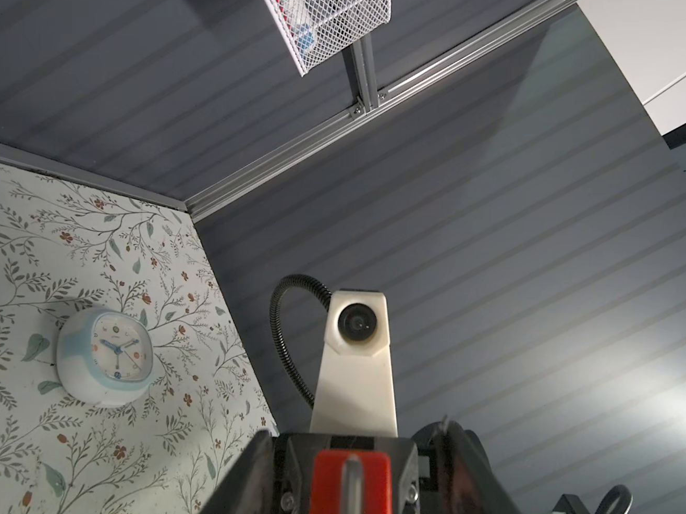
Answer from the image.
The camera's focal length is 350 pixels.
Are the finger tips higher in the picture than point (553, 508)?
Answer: yes
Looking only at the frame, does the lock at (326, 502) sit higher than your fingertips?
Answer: no
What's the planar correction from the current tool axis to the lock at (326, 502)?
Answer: left by 0.7 centimetres, down by 0.6 centimetres
